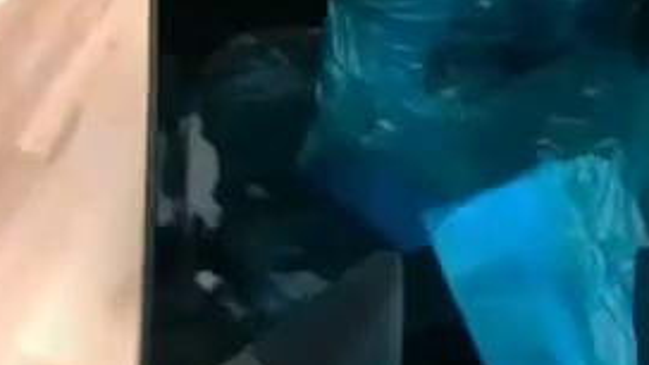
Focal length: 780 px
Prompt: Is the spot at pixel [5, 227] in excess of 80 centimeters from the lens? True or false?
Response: false

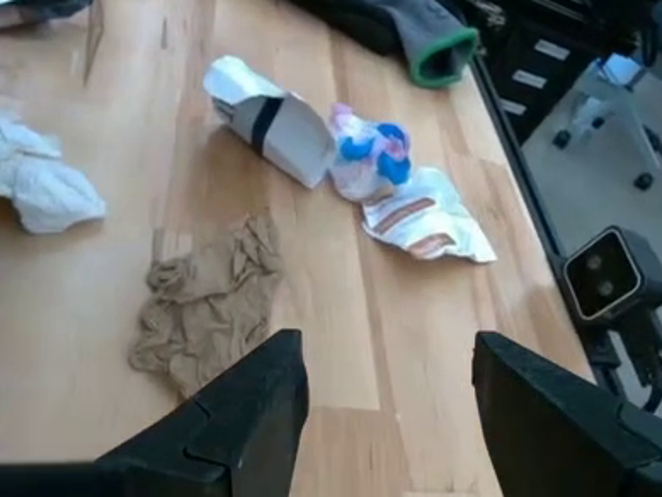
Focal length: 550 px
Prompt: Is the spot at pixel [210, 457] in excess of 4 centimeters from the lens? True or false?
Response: true

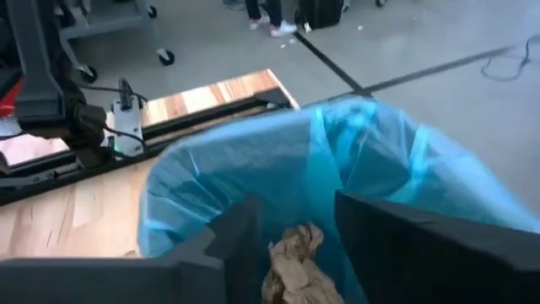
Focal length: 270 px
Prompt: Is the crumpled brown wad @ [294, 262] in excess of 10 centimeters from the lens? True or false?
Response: true

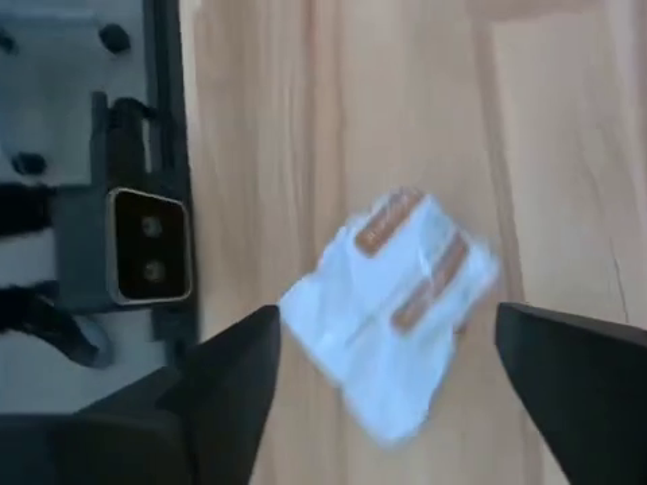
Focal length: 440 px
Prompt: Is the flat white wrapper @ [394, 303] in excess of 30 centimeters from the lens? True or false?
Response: false

